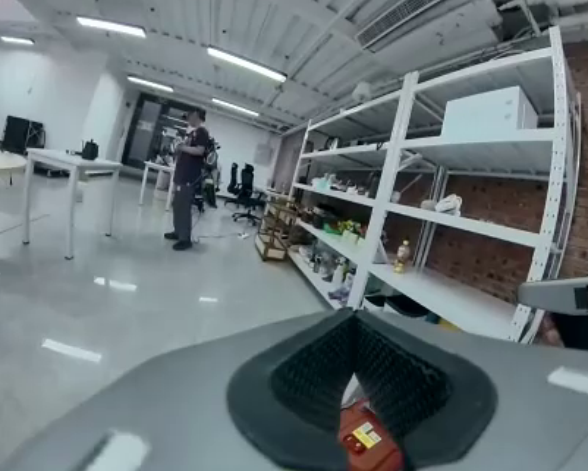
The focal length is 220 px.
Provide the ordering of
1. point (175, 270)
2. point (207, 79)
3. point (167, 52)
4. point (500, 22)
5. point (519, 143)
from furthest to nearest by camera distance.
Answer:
point (207, 79), point (167, 52), point (175, 270), point (500, 22), point (519, 143)

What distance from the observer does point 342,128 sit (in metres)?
2.486

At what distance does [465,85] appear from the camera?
84.6 cm

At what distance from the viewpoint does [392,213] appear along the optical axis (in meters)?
2.032

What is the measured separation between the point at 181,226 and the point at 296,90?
10.389 feet

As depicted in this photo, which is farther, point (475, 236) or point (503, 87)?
point (475, 236)

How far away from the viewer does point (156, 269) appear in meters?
1.910

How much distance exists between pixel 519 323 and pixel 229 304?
1752mm

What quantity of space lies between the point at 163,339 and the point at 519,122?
2105mm

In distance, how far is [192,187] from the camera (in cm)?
252.5

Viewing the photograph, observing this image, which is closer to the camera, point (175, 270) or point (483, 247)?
point (483, 247)

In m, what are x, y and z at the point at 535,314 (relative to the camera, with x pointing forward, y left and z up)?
(0.690, -1.171, -0.469)

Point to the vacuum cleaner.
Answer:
(367, 448)

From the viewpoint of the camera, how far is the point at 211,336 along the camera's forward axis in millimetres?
1323

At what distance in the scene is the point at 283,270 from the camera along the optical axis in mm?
2636

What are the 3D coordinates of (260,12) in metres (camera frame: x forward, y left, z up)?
(1.915, 0.574, 2.586)

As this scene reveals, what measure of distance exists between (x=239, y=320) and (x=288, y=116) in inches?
202.53

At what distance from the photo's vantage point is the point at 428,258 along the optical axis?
159.9 centimetres
